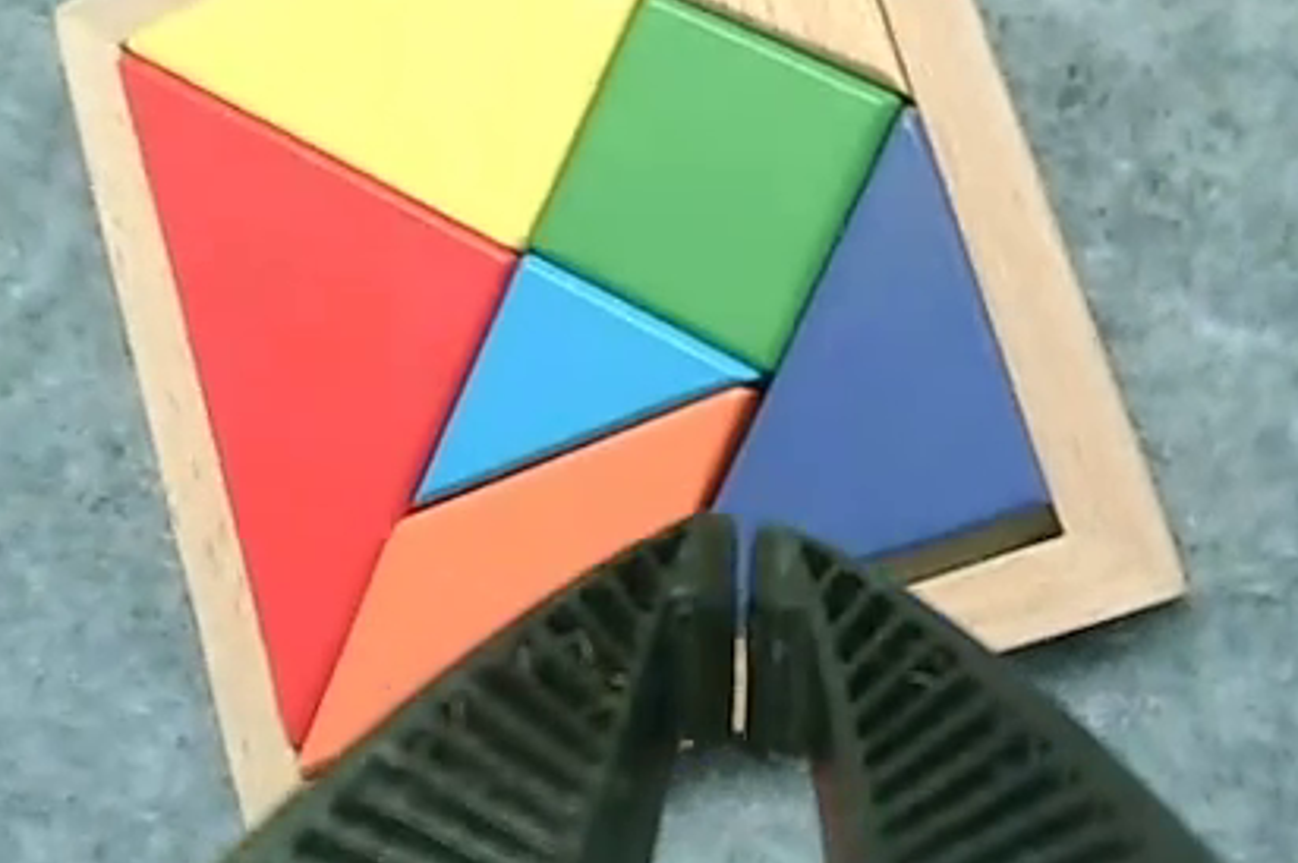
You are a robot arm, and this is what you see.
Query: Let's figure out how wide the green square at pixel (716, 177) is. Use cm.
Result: 3.5
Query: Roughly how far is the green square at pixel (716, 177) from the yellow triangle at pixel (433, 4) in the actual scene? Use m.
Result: 0.046
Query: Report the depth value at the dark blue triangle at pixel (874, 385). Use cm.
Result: 16.1
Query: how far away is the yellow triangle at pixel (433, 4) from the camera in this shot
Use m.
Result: 0.181
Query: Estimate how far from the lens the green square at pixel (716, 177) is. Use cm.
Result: 16.8
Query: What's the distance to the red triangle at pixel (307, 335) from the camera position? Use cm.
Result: 18.2
